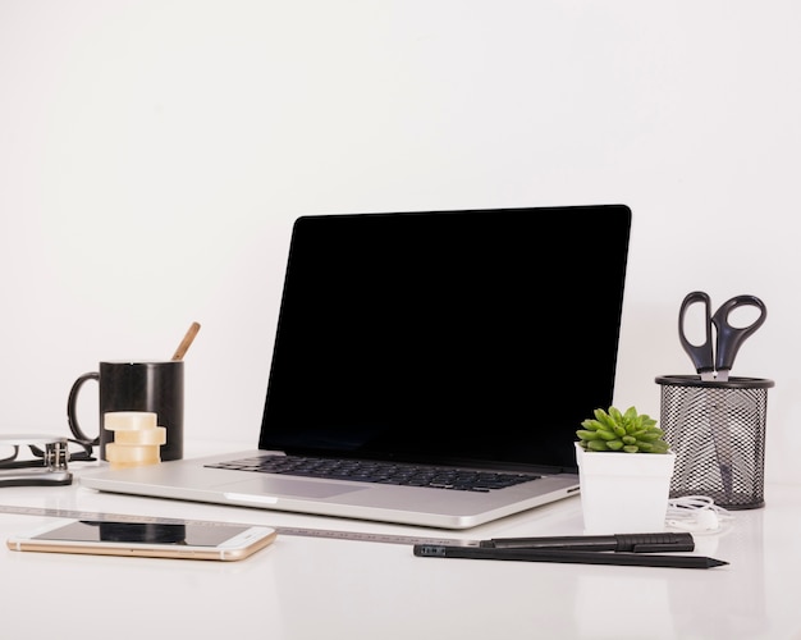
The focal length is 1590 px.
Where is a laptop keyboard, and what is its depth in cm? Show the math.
Pixel: (378, 471)
Opposite edges: (209, 466), (539, 476)
Span in pixels = sqrt((539 - 209)**2 + (476 - 466)**2) = 330 px
Physical span ~ 24.3 cm
Depth = focal length * physical span / span in pixels = 1590 * 24.3 / 330 = 117.1 cm
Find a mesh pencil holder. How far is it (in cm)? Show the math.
Pixel: (717, 438)
Opposite edges: (699, 376), (737, 508)
Span in pixels = sqrt((737 - 699)**2 + (508 - 376)**2) = 137 px
Physical span ~ 9.9 cm
Depth = focal length * physical span / span in pixels = 1590 * 9.9 / 137 = 114.9 cm
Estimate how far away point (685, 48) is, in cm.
129.6
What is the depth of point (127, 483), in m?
1.119
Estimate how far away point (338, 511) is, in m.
1.044
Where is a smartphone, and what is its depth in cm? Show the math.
Pixel: (147, 538)
Opposite edges: (9, 538), (273, 540)
Span in pixels = sqrt((273 - 9)**2 + (540 - 538)**2) = 264 px
Physical span ~ 15.8 cm
Depth = focal length * physical span / span in pixels = 1590 * 15.8 / 264 = 95.2 cm
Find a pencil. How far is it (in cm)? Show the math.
Pixel: (564, 557)
Opposite edges: (413, 549), (726, 562)
Span in pixels = sqrt((726 - 413)**2 + (562 - 549)**2) = 313 px
Physical span ~ 18.4 cm
Depth = focal length * physical span / span in pixels = 1590 * 18.4 / 313 = 93.5 cm
